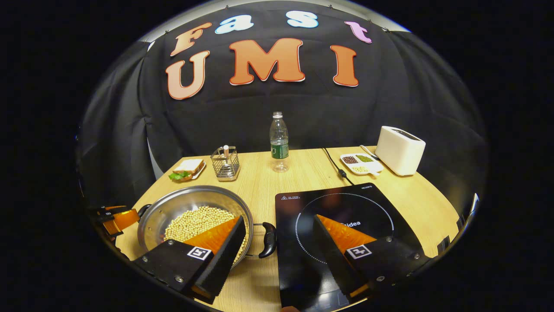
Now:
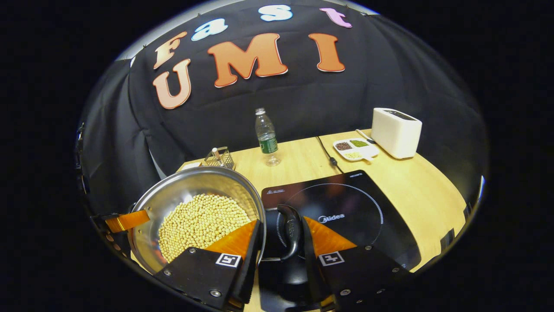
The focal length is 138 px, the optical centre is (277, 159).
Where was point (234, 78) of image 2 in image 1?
[251, 78]
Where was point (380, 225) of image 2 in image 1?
[392, 231]
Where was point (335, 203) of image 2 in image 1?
[351, 212]
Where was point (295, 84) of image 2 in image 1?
[309, 93]
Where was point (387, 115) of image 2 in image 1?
[394, 134]
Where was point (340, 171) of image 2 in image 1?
[350, 183]
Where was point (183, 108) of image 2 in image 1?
[191, 100]
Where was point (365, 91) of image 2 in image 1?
[373, 108]
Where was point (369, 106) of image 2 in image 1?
[376, 124]
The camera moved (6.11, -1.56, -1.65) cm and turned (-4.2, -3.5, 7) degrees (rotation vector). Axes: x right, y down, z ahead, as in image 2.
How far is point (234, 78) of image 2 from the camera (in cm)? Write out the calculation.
In image 1: (251, 78)
Lens distortion: too large to triangulate
Estimated depth: about 53.7 cm
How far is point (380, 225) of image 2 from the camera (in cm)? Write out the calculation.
In image 1: (392, 231)
Lens distortion: too large to triangulate
Estimated depth: about 16.6 cm
